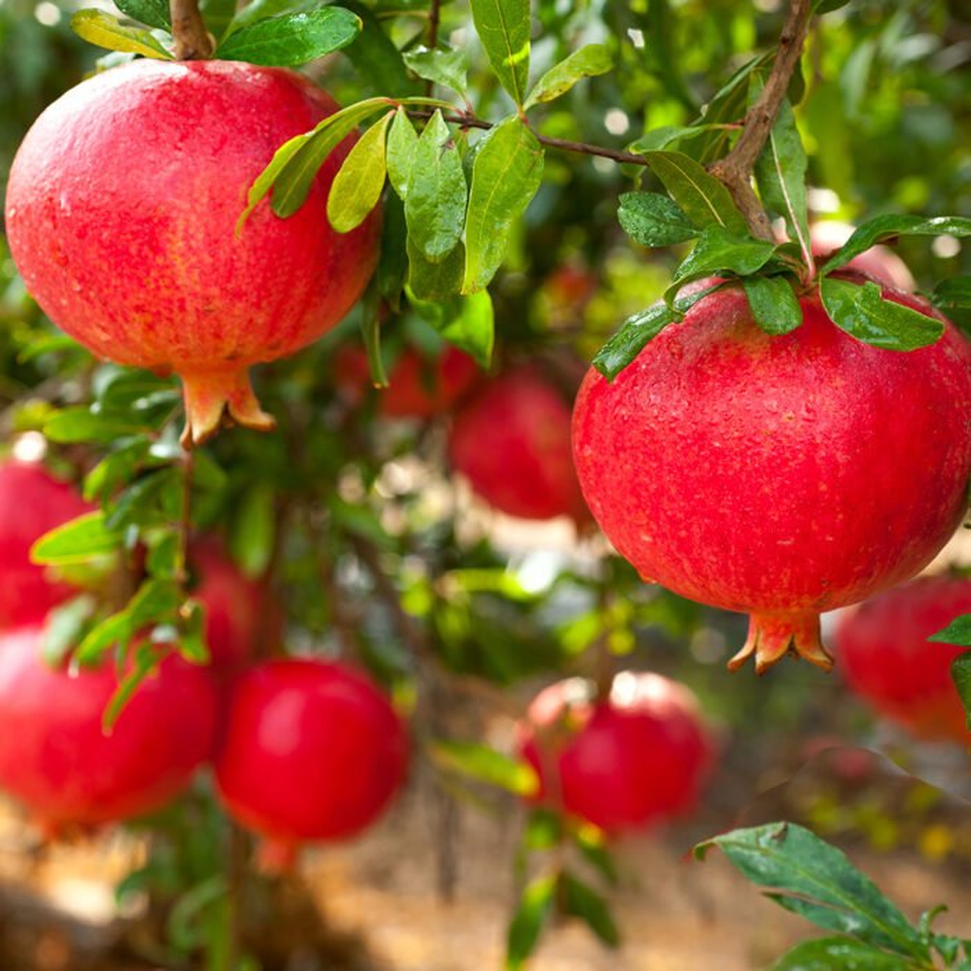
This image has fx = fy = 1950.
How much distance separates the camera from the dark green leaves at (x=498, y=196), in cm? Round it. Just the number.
47

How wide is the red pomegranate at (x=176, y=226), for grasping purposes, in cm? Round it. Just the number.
9

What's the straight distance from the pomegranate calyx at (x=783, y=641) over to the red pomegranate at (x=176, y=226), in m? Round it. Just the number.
0.19

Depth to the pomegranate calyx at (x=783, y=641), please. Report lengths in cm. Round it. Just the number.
50

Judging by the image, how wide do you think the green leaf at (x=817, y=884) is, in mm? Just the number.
20

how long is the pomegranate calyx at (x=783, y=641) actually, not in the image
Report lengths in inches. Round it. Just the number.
1

